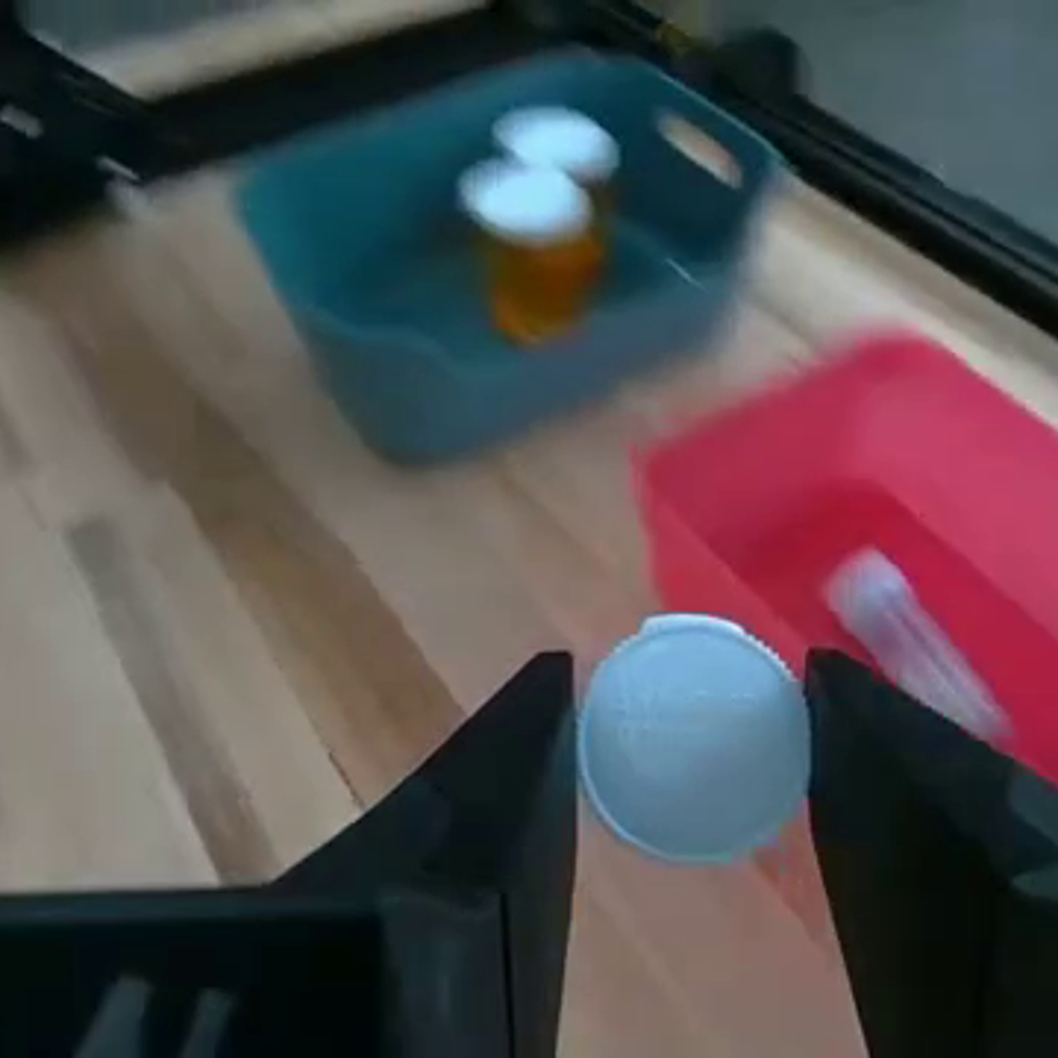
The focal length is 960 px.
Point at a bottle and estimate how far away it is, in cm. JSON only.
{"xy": [521, 201], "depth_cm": 39.6}
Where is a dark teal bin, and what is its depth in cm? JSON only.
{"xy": [345, 195], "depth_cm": 42.4}
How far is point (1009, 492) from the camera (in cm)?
33.6
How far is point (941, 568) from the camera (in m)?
0.357
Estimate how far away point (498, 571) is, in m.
0.358
